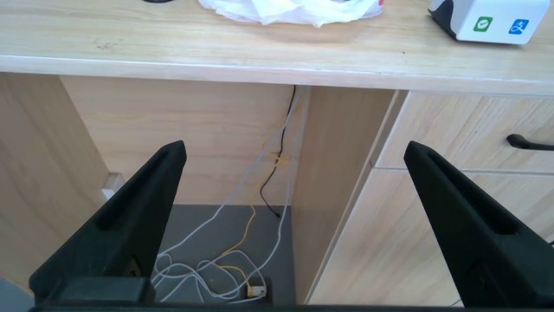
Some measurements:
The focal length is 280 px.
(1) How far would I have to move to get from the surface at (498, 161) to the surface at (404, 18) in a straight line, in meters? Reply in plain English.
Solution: As the crow flies, the surface at (498, 161) to the surface at (404, 18) is 0.262 meters.
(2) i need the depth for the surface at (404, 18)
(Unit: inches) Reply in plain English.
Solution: Relative to the camera, the surface at (404, 18) sits at a depth of 14.7 inches.
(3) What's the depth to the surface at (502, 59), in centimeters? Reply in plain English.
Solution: The distance from the camera to the surface at (502, 59) is 32.3 centimeters.
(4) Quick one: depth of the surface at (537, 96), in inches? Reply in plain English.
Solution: The range from the camera to the surface at (537, 96) is 13.2 inches.
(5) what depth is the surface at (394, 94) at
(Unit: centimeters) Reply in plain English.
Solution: In camera coordinates, the surface at (394, 94) has a depth of 32.4 centimeters.
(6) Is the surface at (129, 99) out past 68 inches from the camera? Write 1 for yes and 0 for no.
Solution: 0
